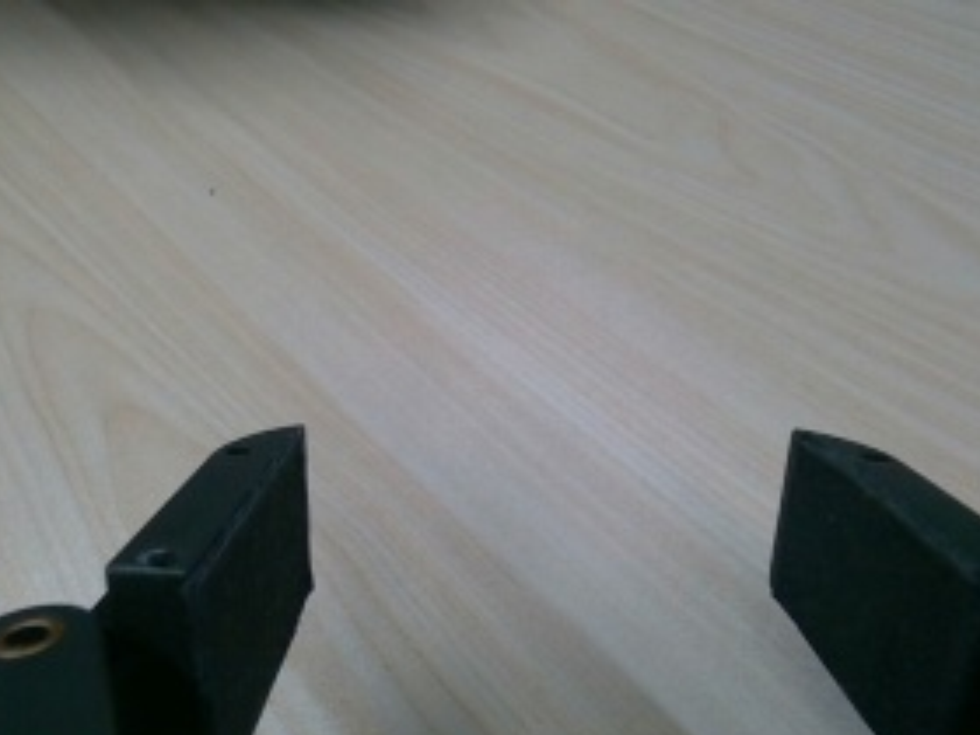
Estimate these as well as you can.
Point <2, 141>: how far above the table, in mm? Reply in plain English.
It's 0 millimetres up.

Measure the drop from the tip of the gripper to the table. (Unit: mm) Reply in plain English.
The tips are 31 millimetres up.

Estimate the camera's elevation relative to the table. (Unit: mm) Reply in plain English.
The camera is at 124 millimetres.

